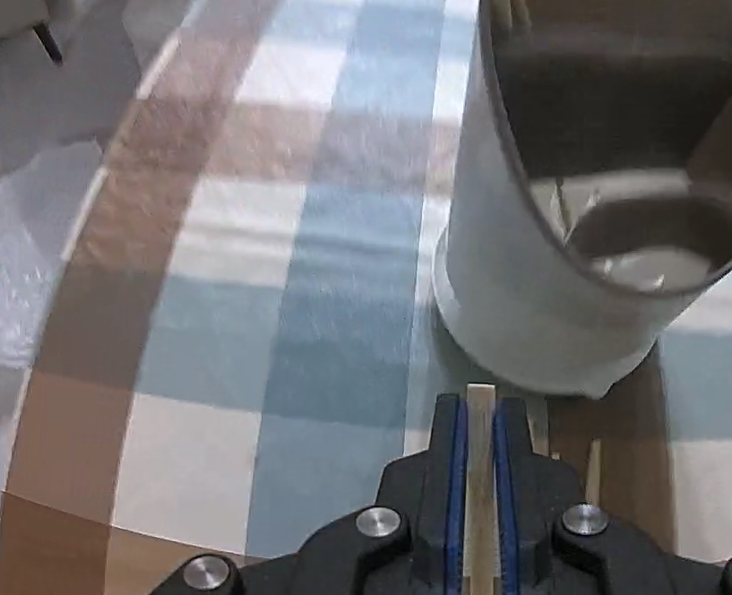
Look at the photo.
[request] Depth-wise, how much farther is the surface at (337, 210) than the surface at (420, 486) (centimetres)? Digits only.
[reply] 19.4
[request] How much depth separates the surface at (116, 266) from the surface at (231, 30) (centimetres)? Digits only.
[reply] 9.0
[request] Assess if the surface at (264, 10) is at a larger distance from the camera than the surface at (12, 443). Yes or no?
[reply] yes
[request] How far is the surface at (106, 452) from me, looking through this camera (centimetres)? Digits only.
[reply] 22.6
[request] I'm wondering how far the surface at (420, 486) is from the surface at (12, 443). (Unit: centimetres) Digits only.
[reply] 23.0
[request] What's the 3D distance the surface at (231, 30) to the surface at (116, 266) (centimetres)? Digits only.
[reply] 19.7
